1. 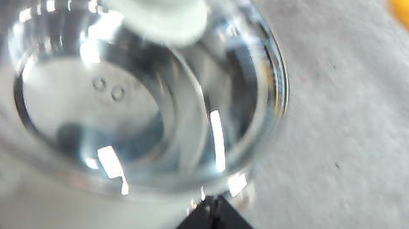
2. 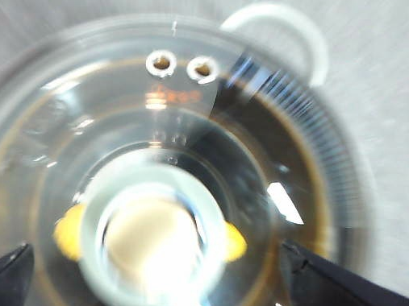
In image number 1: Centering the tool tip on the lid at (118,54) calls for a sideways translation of 9 centimeters left.
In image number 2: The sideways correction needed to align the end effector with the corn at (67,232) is 6 centimeters left.
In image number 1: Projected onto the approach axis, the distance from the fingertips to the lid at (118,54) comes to 26 centimeters.
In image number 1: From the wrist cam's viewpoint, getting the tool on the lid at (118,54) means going up.
